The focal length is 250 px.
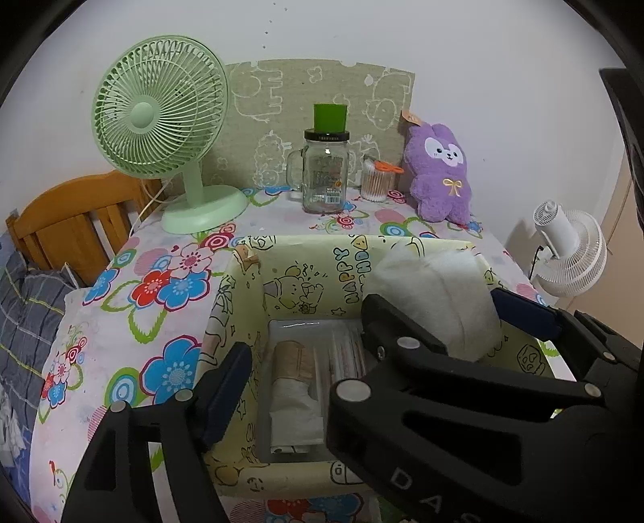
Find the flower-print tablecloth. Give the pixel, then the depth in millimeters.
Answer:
(160, 305), 246 millimeters

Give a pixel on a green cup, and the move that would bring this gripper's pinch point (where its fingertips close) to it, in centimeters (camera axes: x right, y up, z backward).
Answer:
(330,118), offset (0.9, 27.9, -18.4)

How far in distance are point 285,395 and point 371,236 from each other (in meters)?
0.13

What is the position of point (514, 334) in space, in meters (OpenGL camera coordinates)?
(0.127, -0.035, -0.128)

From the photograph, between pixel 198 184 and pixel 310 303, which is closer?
pixel 310 303

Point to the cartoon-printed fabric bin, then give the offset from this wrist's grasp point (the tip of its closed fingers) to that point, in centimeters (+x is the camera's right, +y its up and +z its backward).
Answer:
(298, 257), offset (-1.9, 5.2, -4.9)

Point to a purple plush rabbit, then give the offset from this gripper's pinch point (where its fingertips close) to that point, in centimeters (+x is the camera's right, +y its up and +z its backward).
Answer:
(440, 172), offset (21.4, 23.4, -25.7)

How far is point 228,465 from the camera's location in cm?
6.9

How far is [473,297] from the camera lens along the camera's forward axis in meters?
0.12

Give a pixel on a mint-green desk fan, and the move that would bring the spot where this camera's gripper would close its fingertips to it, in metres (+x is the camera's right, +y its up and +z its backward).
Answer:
(160, 120), offset (-0.199, 0.231, -0.073)

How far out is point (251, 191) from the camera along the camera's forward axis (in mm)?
485

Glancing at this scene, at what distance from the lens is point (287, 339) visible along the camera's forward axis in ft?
0.70

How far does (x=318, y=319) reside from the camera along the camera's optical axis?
224 millimetres

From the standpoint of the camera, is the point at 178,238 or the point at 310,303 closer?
the point at 310,303

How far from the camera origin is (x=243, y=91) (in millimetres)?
363

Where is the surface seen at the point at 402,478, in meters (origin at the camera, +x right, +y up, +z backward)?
(0.019, -0.047, -0.043)

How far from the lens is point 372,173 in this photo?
1.416 feet

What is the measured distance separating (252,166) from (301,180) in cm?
11.4

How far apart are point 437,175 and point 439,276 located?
36.4cm

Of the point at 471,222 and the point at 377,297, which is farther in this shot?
the point at 471,222

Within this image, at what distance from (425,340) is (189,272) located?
30.3 cm

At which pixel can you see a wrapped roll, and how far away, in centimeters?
(296,398), 16.1 centimeters

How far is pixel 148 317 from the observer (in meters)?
0.23
